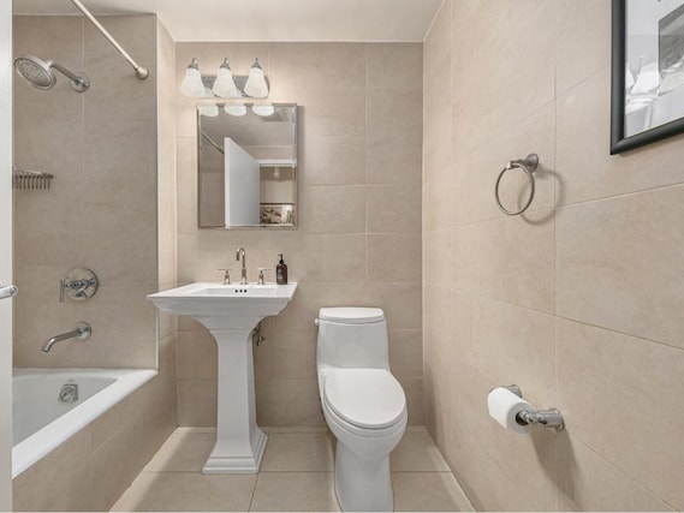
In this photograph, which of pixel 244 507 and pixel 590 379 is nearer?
pixel 590 379

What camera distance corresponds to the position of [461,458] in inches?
61.3

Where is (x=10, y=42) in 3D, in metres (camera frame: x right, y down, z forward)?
(-0.85, -0.55, 0.83)

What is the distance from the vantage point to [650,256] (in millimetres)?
685

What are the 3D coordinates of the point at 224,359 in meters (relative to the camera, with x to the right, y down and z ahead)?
(-0.60, 0.52, 1.69)

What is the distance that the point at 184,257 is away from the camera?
2028 mm

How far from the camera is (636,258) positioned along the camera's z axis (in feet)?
2.35

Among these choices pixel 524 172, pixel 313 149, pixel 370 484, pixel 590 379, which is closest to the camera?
pixel 590 379

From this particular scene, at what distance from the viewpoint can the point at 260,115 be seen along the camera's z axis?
2020mm

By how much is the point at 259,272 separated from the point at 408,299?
0.92 m

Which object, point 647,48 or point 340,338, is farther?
point 340,338

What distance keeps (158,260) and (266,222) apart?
628 millimetres

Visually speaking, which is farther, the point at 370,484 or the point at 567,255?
the point at 370,484

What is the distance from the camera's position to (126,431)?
4.88 feet

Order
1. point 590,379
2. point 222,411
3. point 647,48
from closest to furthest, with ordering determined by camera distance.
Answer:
1. point 647,48
2. point 590,379
3. point 222,411

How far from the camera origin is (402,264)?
2.08 metres

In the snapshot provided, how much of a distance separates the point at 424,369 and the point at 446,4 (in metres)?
1.95

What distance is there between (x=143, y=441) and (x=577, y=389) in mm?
1828

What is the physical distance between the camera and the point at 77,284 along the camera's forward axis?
5.67 feet

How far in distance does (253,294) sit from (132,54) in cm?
148

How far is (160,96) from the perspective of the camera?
182 cm

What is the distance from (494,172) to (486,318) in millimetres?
544

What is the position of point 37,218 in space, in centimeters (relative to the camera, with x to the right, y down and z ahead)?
(-162, -20, 172)
